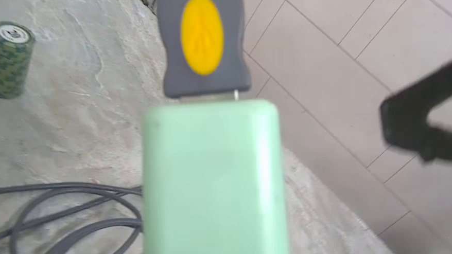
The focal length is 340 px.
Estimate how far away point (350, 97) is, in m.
0.594
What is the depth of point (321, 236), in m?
0.480
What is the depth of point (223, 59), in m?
0.085
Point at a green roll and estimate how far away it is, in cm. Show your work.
Pixel: (11, 37)
Endpoints: (2, 97), (14, 22)
Size in pixels = √((14 - 2)² + (97 - 22)²) = 76 px
Actual size ≈ 7.4 cm
Depth = focal length × actual size / size in pixels = 340 × 7.4 / 76 = 33.1 cm
